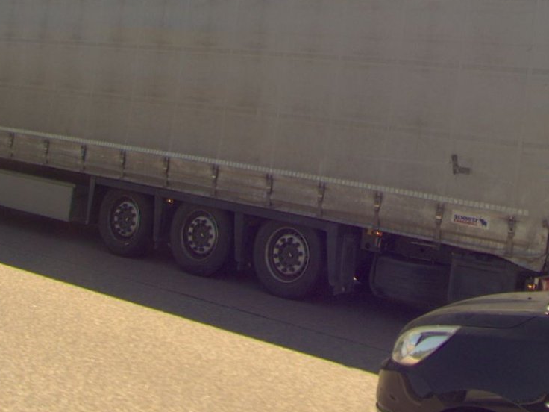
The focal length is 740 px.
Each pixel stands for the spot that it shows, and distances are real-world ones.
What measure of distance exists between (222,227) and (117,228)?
5.75 feet

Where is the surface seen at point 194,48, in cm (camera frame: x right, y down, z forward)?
(-96, -184, 897)

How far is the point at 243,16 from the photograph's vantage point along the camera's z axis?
8.51 meters

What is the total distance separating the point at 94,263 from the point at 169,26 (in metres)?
2.94

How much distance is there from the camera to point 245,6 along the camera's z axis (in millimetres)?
8539

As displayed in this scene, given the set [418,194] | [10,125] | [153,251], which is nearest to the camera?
[418,194]

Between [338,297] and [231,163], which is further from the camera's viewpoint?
[231,163]

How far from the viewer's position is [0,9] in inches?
449

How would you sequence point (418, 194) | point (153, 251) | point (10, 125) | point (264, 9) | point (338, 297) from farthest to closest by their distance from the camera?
point (10, 125) → point (153, 251) → point (264, 9) → point (338, 297) → point (418, 194)

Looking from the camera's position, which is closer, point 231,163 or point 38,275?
point 38,275

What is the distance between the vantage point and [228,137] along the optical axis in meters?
8.68

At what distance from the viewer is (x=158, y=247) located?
9406 millimetres

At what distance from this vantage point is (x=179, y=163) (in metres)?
9.07

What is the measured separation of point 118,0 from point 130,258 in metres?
3.26

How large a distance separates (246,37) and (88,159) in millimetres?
2929

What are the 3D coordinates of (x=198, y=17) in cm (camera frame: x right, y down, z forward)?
(-91, -219, 894)

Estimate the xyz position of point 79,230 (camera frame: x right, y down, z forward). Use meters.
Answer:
(-3.10, 0.36, 12.23)

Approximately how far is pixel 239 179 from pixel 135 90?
2064mm

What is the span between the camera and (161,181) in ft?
30.5

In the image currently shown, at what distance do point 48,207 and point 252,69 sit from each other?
3.90 metres

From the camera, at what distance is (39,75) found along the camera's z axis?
10754 millimetres

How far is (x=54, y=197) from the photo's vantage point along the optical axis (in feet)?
34.5
